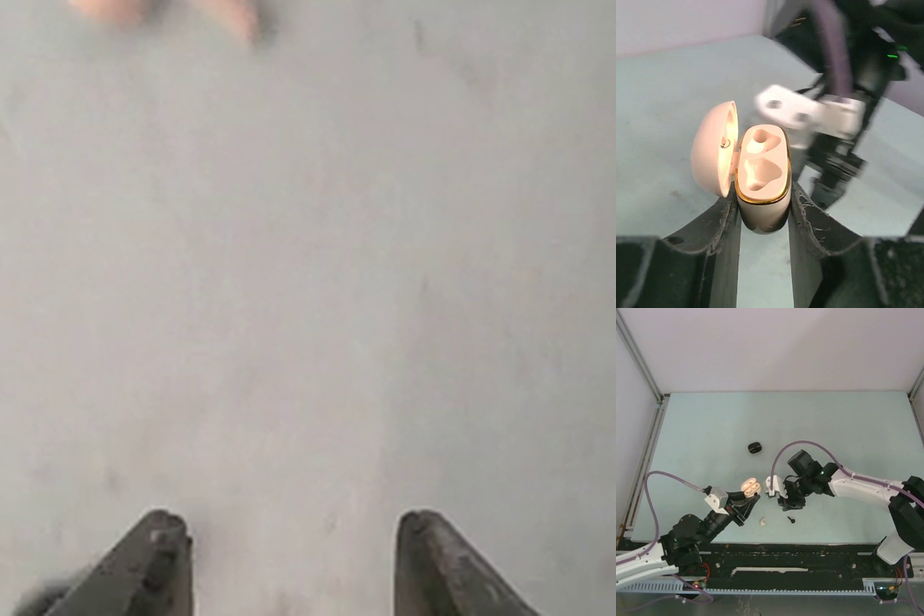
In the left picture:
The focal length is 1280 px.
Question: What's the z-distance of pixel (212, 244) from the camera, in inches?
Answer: 8.1 in

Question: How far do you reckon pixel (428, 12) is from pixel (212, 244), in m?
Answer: 0.050 m

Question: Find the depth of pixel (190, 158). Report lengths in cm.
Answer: 20.5 cm

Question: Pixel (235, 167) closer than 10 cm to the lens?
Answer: no

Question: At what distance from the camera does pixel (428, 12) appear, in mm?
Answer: 204 mm

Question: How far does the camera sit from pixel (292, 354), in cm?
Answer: 20.6 cm

